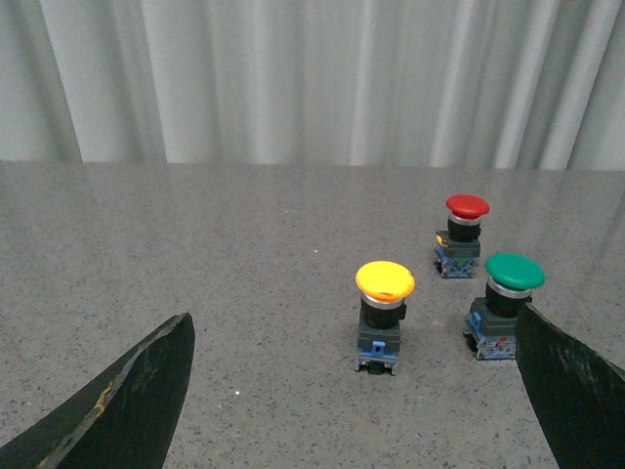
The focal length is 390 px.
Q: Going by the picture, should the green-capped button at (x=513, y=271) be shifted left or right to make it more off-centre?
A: right
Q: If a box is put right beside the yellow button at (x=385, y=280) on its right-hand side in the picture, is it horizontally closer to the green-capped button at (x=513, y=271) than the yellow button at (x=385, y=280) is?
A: yes
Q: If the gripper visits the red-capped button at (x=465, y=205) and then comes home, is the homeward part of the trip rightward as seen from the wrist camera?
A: no
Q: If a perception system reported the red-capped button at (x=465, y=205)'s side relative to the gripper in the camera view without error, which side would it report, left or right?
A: right
